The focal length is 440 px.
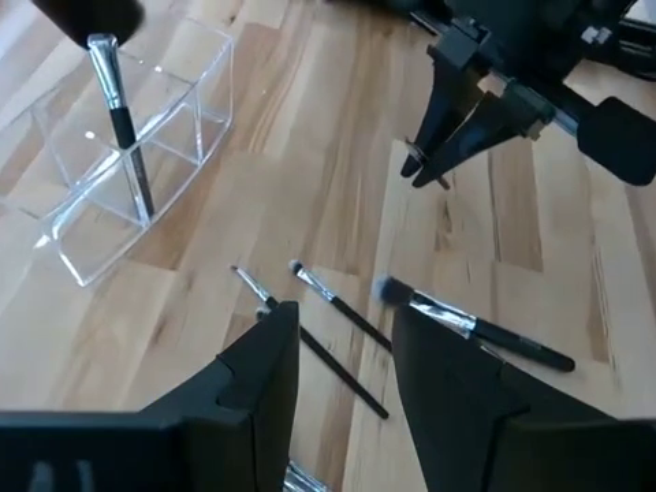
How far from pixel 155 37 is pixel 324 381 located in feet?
1.156

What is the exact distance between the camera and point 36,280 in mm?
275

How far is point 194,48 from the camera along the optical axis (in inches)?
16.30

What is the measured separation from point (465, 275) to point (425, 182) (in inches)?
3.37

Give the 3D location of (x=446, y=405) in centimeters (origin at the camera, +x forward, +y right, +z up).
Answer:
(7.7, 2.0, -2.8)

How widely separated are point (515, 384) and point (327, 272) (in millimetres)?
248

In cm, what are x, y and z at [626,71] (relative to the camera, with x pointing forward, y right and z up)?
(51.5, 34.2, 20.0)

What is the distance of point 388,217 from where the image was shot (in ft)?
1.146

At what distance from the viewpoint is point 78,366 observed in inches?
9.95

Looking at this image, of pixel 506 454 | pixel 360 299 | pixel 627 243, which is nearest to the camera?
pixel 506 454

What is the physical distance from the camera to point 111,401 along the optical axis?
247mm

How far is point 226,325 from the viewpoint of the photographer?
28.2cm

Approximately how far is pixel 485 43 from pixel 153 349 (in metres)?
0.263

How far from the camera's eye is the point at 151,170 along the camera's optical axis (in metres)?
0.334

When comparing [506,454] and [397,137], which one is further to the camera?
[397,137]

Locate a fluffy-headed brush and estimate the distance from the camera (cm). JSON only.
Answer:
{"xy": [118, 101], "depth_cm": 27.9}

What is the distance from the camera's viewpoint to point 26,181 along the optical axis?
1.019 feet

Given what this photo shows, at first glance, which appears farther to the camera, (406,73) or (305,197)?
(406,73)
